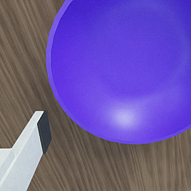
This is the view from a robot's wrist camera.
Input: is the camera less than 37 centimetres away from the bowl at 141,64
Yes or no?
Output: Yes
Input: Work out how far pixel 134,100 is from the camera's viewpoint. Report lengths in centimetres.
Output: About 19.3 centimetres
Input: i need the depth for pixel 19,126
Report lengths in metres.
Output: About 0.215 metres
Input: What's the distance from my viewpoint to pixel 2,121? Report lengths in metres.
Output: About 0.213 metres
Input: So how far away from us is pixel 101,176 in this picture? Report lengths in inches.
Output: About 9.6 inches
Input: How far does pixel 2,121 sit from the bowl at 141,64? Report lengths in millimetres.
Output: About 136 millimetres
